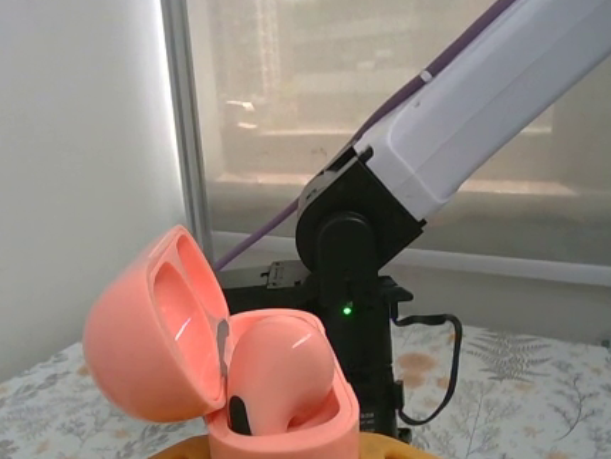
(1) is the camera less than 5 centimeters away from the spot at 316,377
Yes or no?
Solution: no
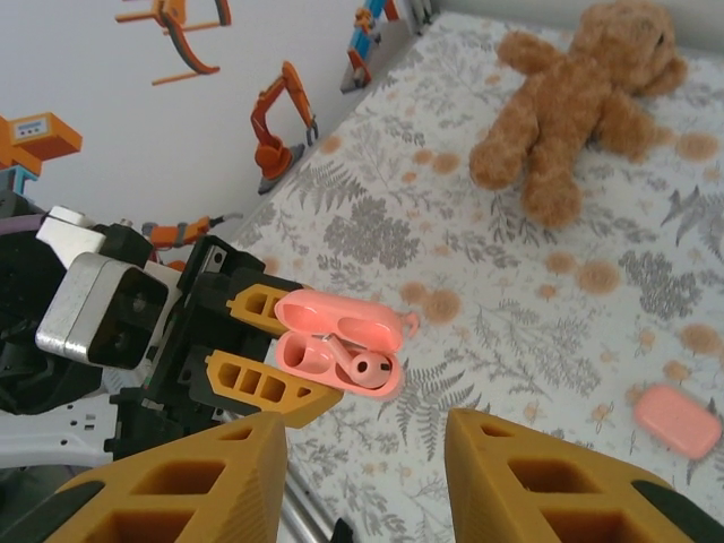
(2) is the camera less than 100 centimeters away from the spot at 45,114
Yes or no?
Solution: yes
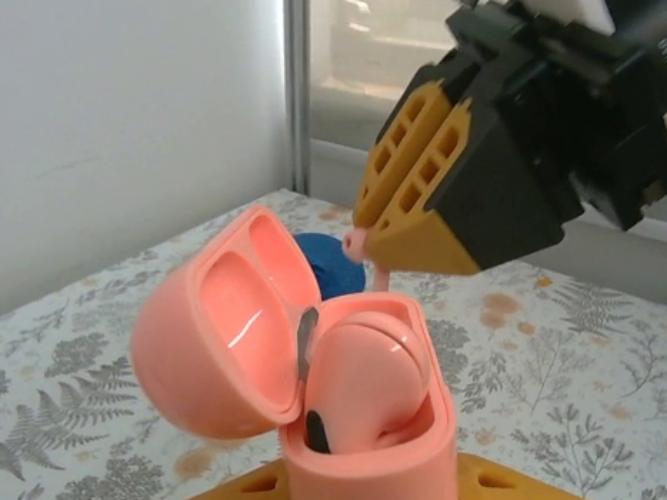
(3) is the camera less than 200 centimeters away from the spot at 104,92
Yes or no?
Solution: yes
